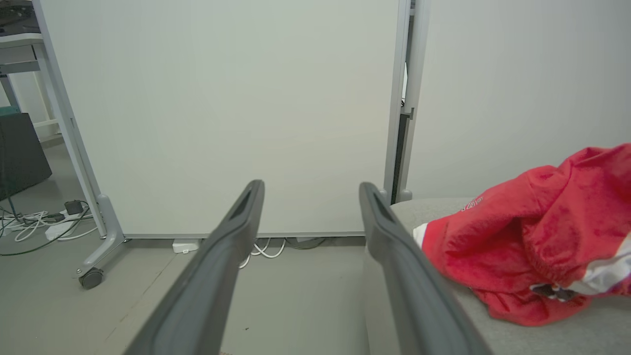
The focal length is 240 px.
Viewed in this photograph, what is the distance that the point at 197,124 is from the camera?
0.72 meters

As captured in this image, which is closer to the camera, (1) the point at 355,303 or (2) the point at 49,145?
(1) the point at 355,303

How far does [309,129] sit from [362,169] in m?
0.21

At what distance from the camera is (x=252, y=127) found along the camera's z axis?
28.25 inches

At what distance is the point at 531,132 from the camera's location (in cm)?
69.9

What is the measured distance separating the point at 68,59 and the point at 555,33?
1.34m

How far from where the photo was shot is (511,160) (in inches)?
29.06

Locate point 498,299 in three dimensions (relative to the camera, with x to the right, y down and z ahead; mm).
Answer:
(198, 132, 249)

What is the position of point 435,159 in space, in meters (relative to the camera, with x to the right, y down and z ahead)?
(0.380, -0.054, 0.747)

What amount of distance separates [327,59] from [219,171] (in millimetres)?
472

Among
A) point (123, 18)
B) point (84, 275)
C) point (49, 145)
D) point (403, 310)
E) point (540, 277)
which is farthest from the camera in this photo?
point (49, 145)

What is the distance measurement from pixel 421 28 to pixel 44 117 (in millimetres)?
3323

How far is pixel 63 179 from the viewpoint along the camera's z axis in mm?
1620

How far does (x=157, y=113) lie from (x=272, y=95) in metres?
0.35

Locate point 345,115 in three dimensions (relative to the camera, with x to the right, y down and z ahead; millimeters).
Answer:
(93, -176, 700)

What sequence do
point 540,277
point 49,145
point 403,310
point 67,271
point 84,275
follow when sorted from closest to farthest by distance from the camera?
point 403,310 < point 540,277 < point 84,275 < point 67,271 < point 49,145

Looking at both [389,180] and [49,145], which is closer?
[389,180]

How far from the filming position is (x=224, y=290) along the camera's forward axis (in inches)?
2.70

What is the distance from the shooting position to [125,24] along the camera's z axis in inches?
24.23

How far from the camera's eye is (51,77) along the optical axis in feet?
2.20

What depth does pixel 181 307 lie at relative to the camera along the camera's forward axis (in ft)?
0.19

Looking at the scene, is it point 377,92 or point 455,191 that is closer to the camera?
point 377,92

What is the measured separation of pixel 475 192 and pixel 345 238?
0.48m
